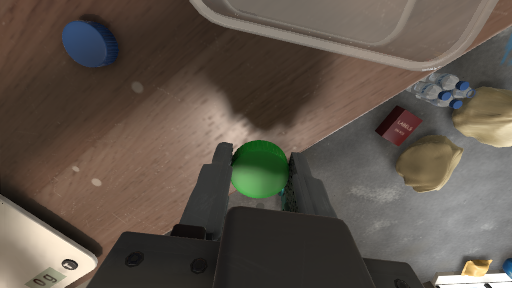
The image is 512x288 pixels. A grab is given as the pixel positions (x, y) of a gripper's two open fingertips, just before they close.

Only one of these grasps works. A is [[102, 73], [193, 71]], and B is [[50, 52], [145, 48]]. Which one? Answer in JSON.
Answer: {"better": "B", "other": "finger_hits_object"}

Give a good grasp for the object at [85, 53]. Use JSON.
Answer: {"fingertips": [[82, 3], [107, 79]]}

